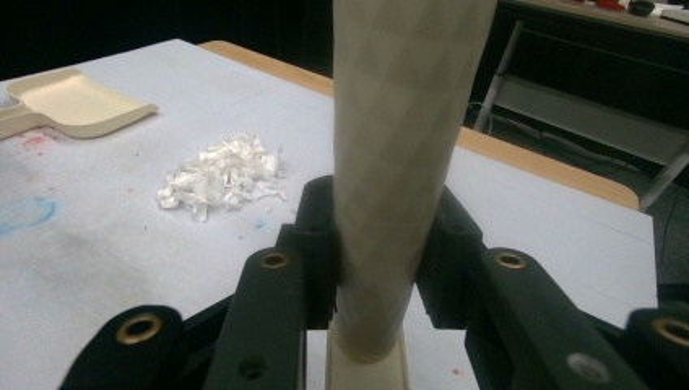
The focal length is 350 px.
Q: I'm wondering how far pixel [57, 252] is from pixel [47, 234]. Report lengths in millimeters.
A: ~26 millimeters.
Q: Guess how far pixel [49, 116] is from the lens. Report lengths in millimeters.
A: ~433 millimeters.
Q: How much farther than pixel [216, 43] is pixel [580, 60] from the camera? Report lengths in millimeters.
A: ~673 millimeters.
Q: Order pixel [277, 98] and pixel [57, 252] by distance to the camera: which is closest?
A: Pixel [57, 252].
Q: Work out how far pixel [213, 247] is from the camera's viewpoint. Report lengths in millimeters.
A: ~303 millimeters.
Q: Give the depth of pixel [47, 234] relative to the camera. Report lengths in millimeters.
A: ~296 millimeters.
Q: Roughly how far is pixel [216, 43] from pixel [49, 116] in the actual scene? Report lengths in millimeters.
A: ~380 millimeters.
